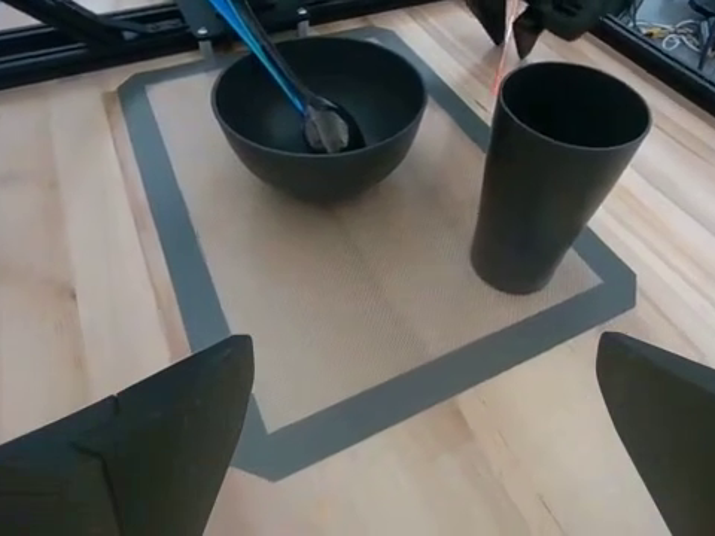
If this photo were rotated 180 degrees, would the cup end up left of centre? yes
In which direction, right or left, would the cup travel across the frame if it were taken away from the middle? right
